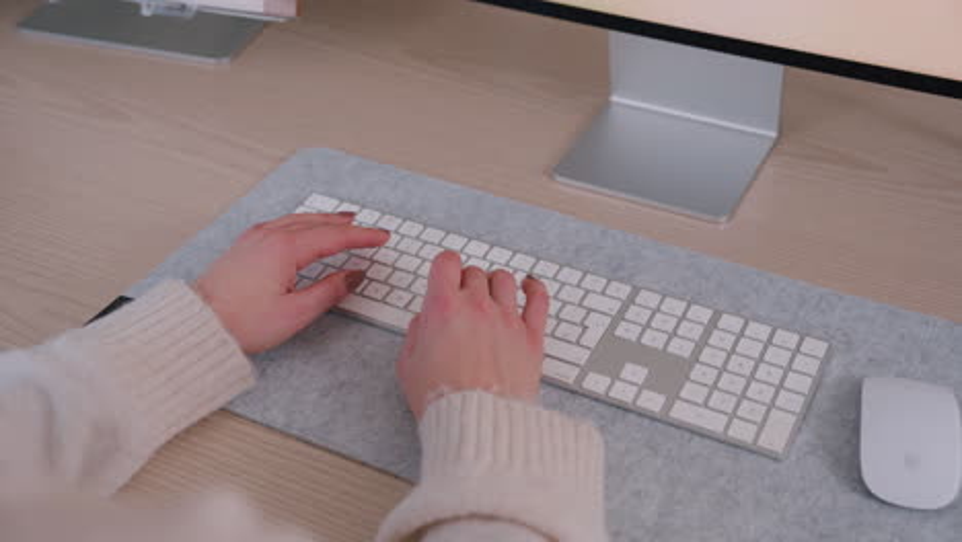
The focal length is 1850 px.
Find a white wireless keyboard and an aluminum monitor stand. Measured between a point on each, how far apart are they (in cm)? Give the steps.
White wireless keyboard: at (609, 335), depth ≈ 135.6 cm
Aluminum monitor stand: at (679, 128), depth ≈ 155.3 cm
Difference in the image plane ≈ 18.2 cm
Depth difference = 155.3 − 135.6 = 19.7 cm
Total distance = √(difference in the image plane² + depth difference²) = √(18.2² + 19.7²) = 26.8 cm
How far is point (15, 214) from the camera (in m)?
1.526
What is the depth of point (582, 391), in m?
1.325
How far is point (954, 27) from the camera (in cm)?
133.5
